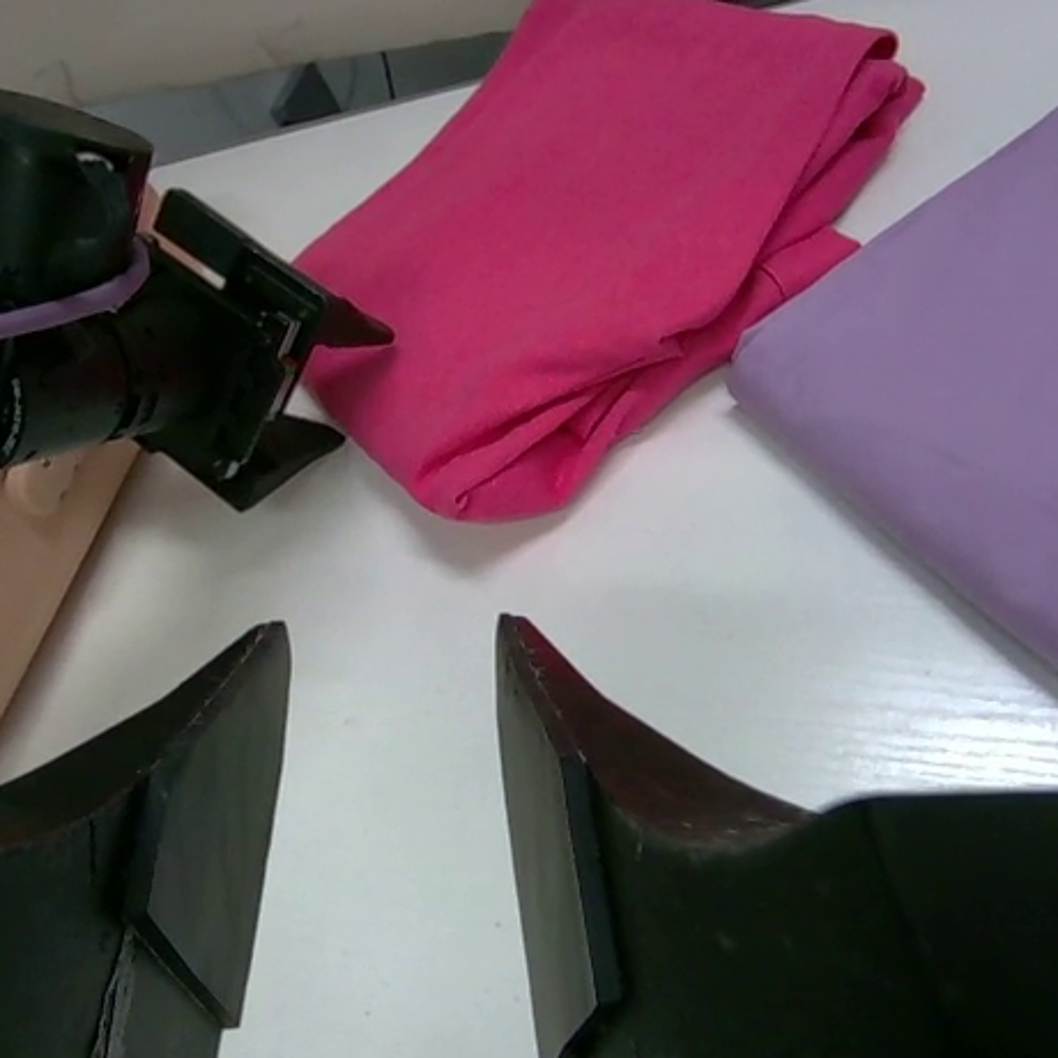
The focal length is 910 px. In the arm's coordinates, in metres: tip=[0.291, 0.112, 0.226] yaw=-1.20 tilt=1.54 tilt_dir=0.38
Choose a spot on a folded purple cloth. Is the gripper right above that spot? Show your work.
Folded purple cloth: at (994, 424)
Going straight down, the gripper lands at: (689, 923)
Gap right in the image: about 0.136 m
Gap up in the image: about 0.131 m
Image right, in the arm's axes = (cos(yaw), sin(yaw)) = (cos(-1.20), sin(-1.20)) = (0.362, -0.932)
Image up, in the arm's axes = (-sin(yaw), cos(yaw)) = (0.932, 0.362)
Move = gap right * image right + gap up * image up = 0.136 * (0.362, -0.932) + 0.131 * (0.932, 0.362) = (0.171, -0.079) m
Goal = tip + move = (0.291, 0.112) + (0.171, -0.079) = (0.462, 0.033) m
Distance to move = sqrt(0.171^2 + (-0.079)^2) = 0.188 m
Lined up (within 0.02 m)? 0.188 >= 0.02, so no
